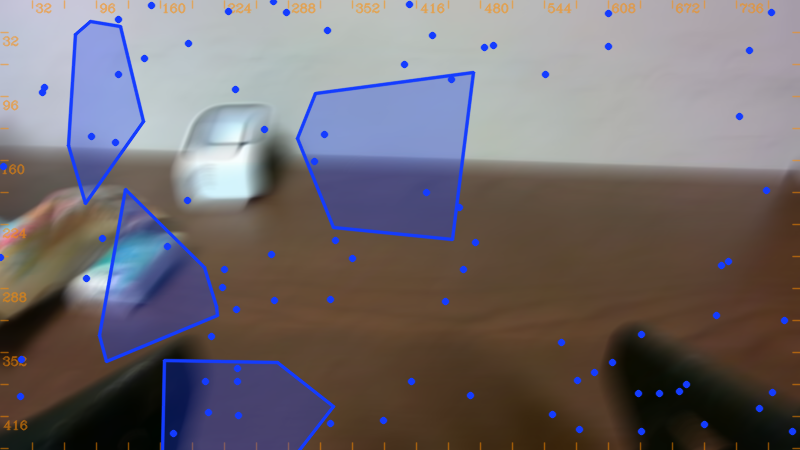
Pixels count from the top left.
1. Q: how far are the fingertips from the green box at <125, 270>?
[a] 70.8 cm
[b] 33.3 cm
[b] 33.3 cm
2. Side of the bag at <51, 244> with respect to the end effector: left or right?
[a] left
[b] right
[a] left
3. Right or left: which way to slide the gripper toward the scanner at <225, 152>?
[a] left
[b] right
[a] left
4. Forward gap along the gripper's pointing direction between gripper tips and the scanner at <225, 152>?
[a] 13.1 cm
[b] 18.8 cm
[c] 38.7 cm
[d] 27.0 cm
[c] 38.7 cm
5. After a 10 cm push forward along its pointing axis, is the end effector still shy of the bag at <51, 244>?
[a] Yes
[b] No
[a] Yes
